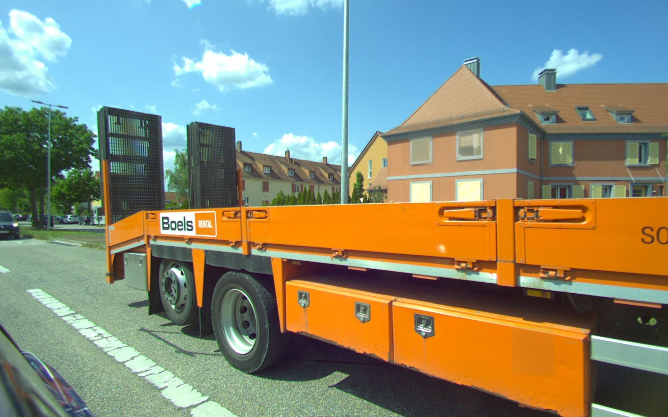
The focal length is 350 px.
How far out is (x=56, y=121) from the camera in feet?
102

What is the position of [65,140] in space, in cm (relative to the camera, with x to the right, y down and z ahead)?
(-2250, -559, 2968)

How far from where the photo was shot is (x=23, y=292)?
671 cm

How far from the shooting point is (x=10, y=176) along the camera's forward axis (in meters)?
29.7

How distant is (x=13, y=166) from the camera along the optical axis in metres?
28.2

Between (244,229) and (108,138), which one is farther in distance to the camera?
(108,138)

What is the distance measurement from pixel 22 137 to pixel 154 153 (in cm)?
3150

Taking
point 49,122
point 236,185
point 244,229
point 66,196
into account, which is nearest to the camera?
point 244,229

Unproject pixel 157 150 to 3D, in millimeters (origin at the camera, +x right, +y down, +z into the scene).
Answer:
(-3034, -969, 6150)

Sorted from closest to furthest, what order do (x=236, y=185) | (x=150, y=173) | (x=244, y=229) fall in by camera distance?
(x=244, y=229) < (x=150, y=173) < (x=236, y=185)

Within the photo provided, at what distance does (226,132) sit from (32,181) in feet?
106

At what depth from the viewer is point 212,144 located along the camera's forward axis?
22.9 ft

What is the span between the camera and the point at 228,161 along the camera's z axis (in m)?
7.18

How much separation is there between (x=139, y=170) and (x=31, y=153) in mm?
31181

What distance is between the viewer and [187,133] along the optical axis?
6.83 metres

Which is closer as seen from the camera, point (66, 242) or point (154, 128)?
point (154, 128)

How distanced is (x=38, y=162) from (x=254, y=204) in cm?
3561

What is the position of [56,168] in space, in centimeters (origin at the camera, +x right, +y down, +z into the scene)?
(-2359, -325, 3010)

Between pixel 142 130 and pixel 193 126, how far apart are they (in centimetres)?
99

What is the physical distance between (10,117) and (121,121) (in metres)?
34.2

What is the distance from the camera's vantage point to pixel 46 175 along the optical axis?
3089cm

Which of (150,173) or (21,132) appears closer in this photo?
(150,173)

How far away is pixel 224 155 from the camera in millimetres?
7121
